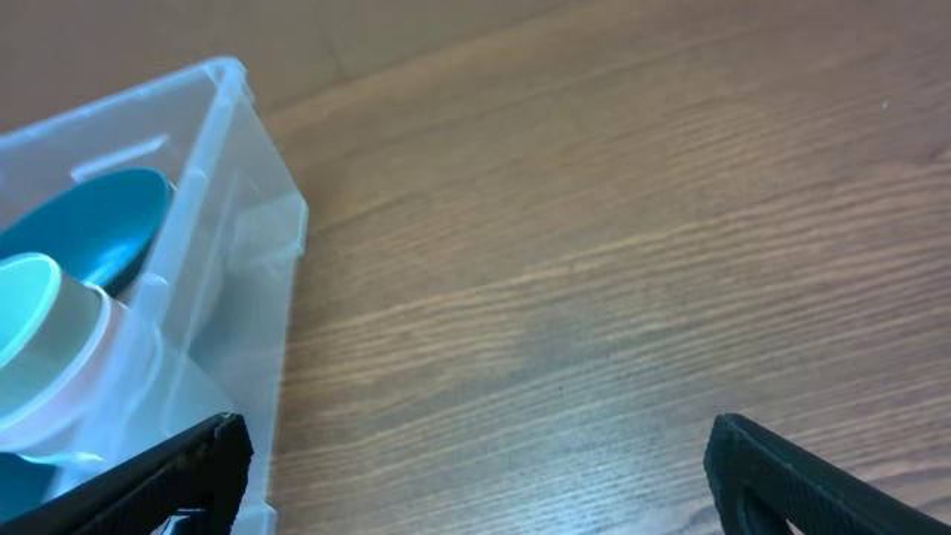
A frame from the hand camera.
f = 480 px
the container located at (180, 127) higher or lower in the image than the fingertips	higher
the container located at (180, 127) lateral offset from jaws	23.8 centimetres to the left
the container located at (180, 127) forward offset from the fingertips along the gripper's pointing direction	32.6 centimetres
